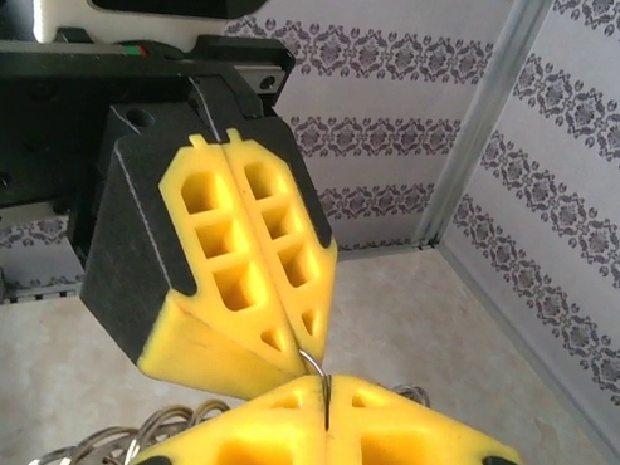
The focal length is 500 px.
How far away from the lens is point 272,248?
12.2 centimetres

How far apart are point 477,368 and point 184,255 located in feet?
2.306

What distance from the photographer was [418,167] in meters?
0.872

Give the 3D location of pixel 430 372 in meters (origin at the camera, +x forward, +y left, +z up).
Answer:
(0.704, -0.172, -0.199)

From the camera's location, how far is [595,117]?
0.660 meters

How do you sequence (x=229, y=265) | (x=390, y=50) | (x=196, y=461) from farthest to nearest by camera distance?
(x=390, y=50), (x=229, y=265), (x=196, y=461)

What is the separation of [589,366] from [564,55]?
45.2 centimetres

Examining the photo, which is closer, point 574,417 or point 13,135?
point 13,135

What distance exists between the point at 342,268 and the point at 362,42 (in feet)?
1.194

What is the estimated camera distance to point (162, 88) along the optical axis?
12.6cm

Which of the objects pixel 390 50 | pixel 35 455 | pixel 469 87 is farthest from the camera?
pixel 469 87

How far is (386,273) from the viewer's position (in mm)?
851

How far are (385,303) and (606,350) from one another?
320 millimetres

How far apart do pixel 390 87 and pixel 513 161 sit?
0.245m

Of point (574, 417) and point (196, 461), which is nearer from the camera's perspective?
point (196, 461)

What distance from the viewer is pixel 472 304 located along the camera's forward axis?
83.1 cm

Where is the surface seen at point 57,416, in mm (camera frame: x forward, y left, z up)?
(554, 277, -202)

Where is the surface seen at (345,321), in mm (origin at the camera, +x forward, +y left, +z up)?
(747, -53, -133)

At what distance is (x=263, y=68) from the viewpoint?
16.0 centimetres

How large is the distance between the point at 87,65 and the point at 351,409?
95mm

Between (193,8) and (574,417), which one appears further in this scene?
(574,417)

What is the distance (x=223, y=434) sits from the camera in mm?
73

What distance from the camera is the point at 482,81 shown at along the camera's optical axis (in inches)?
30.97
